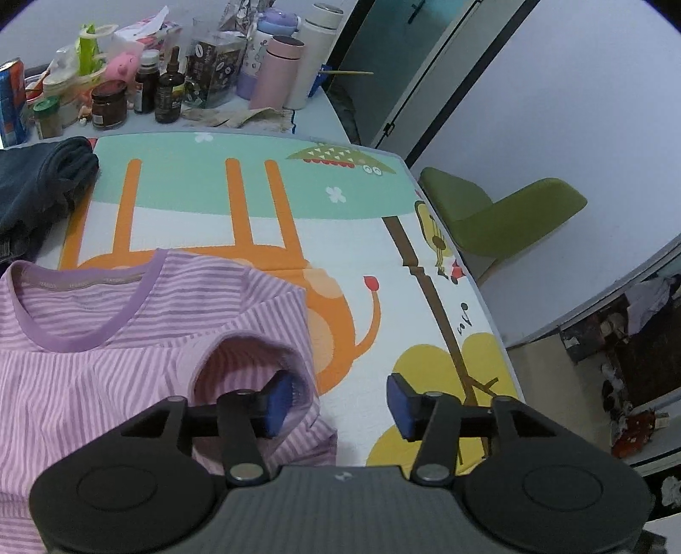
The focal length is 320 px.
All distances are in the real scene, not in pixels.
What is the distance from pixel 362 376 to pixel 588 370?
262.3cm

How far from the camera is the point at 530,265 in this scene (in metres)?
1.310

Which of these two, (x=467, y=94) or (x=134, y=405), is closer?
(x=134, y=405)

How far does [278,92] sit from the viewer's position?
1.641 ft

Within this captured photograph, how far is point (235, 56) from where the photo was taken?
16.85 inches

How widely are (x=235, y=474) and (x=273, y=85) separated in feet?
2.021

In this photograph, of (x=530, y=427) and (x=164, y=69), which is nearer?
(x=530, y=427)

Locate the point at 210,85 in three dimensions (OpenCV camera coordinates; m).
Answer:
(-0.237, -0.386, 0.442)

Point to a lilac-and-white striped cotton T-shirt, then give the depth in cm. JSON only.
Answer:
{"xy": [141, 315], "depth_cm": 25.9}

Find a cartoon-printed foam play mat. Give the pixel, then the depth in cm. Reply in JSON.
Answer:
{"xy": [362, 239], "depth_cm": 45.2}

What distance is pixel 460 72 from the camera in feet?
4.043

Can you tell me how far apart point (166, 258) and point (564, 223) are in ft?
4.733

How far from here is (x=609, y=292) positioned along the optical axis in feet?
3.384

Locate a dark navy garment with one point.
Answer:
[38, 188]

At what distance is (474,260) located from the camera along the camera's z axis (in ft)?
5.127

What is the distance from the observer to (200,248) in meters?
0.341

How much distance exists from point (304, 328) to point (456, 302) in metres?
0.258

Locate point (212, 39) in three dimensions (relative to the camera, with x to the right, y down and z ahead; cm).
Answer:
(-22.3, -44.7, 37.6)

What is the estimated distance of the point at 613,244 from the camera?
36.65 inches

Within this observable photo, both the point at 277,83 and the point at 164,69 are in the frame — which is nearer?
the point at 164,69
